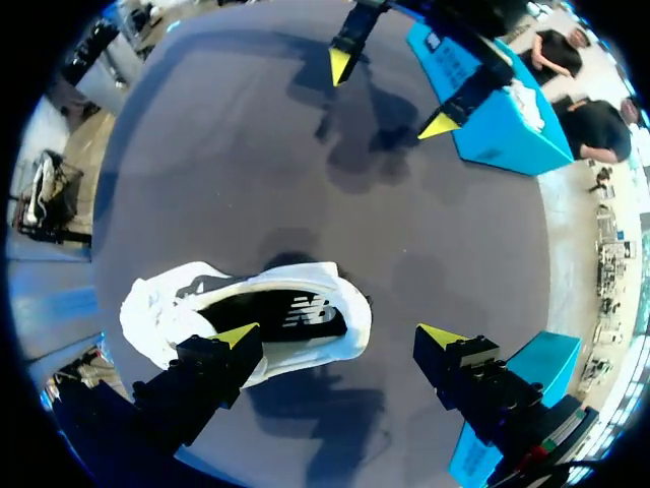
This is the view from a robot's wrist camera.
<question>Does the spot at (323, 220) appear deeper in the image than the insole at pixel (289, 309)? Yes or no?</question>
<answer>yes</answer>
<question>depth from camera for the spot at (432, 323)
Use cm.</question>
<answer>Approximately 26.9 cm.</answer>
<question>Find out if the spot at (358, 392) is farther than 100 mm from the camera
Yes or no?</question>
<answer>yes</answer>
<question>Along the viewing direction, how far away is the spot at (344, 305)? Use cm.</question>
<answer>Depth: 13.7 cm.</answer>
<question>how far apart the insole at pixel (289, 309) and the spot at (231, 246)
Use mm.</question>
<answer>I get 102 mm.</answer>
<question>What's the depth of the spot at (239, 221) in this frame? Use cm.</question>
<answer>I'd estimate 22.6 cm.</answer>
